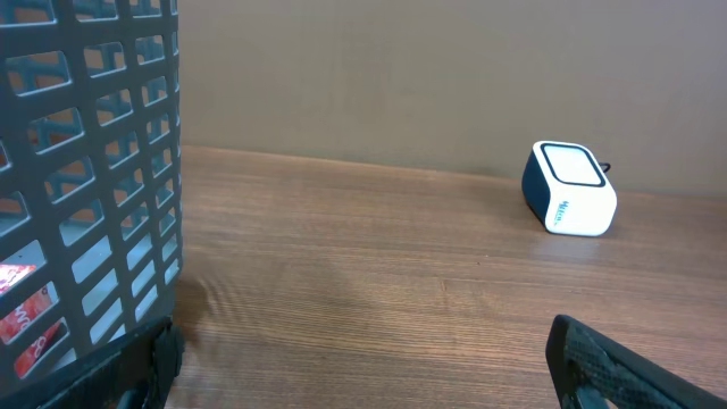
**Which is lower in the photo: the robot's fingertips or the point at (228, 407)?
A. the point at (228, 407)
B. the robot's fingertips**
A

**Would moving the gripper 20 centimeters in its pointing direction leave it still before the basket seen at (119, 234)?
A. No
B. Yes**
A

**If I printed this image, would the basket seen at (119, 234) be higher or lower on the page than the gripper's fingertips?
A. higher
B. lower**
A

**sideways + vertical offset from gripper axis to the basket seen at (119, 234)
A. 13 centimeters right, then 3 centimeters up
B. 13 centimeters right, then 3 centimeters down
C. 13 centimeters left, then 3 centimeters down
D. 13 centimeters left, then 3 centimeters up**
C

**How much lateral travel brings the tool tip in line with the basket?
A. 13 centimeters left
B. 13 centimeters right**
A

